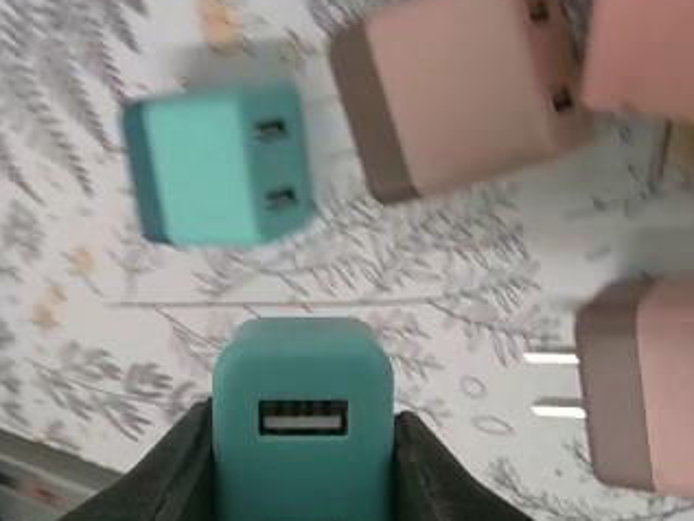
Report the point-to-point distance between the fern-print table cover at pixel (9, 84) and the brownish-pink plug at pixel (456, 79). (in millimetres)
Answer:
Roughly 194 mm in a straight line.
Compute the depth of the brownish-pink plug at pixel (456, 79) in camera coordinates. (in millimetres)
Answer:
I'd say 175 mm.
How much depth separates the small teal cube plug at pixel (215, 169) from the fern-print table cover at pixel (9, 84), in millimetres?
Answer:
83 mm more distance.
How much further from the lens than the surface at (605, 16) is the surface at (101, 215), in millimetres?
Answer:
141 mm behind.
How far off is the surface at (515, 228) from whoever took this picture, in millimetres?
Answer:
Around 206 mm.
